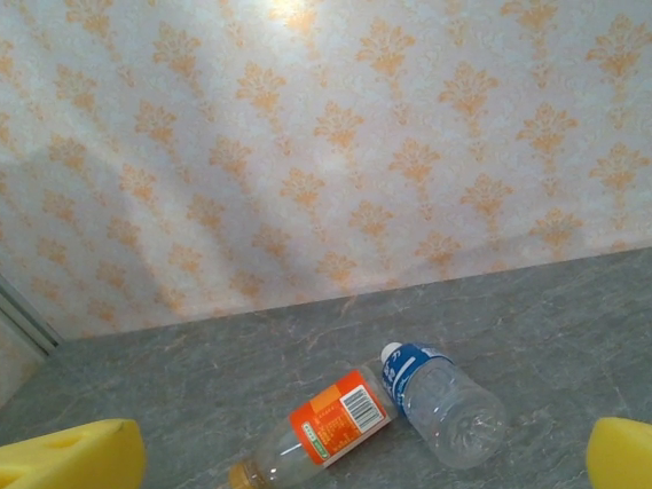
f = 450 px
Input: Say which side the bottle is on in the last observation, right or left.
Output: right
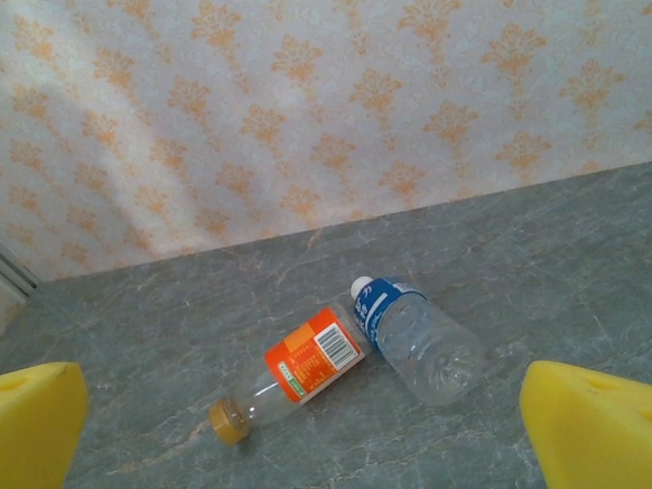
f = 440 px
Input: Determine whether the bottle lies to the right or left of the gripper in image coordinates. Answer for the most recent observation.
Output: right
